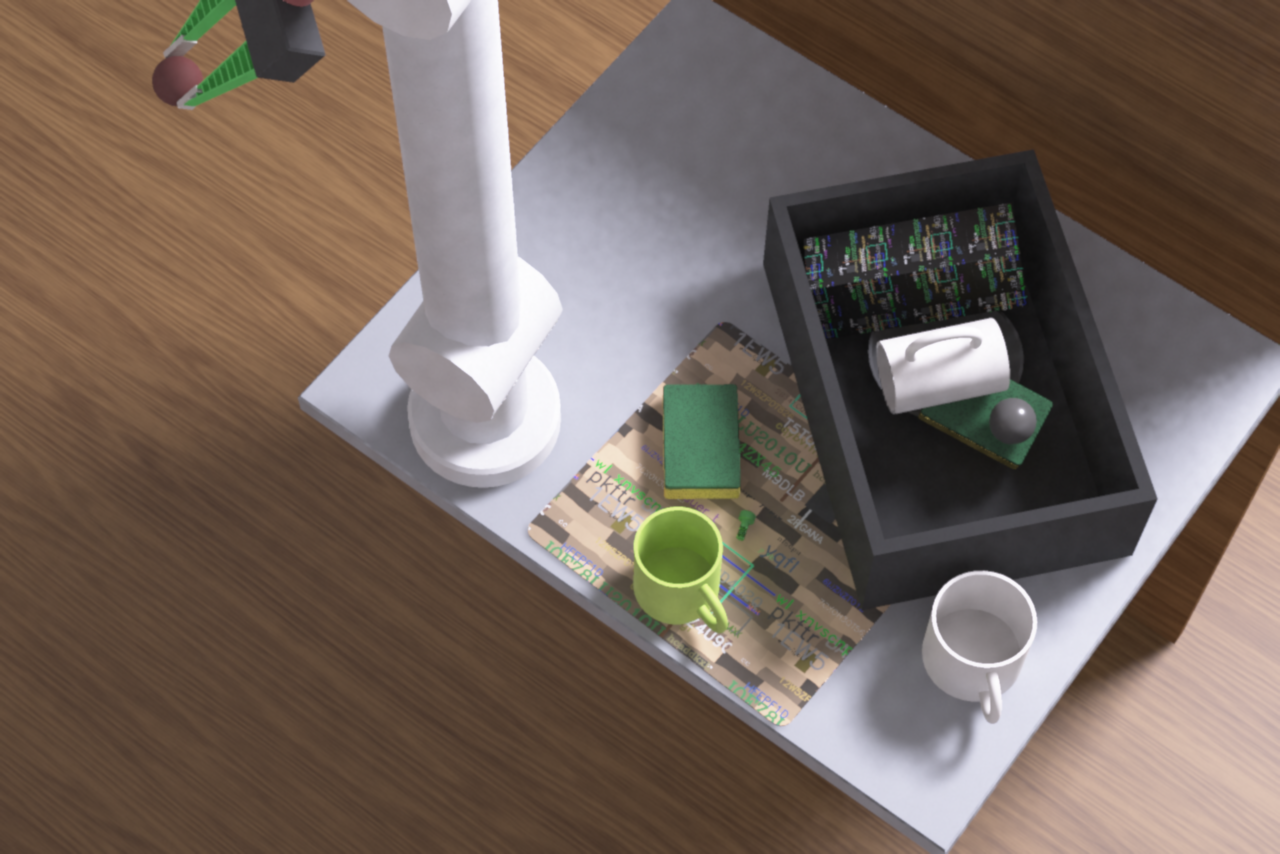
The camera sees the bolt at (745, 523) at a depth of 2.25 m.
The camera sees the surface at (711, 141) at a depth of 2.46 m.
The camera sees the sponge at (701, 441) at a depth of 2.27 m.
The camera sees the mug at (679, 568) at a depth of 2.24 m.
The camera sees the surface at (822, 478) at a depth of 2.29 m.
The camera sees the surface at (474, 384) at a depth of 2.10 m.
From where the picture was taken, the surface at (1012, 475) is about 2.28 m away.
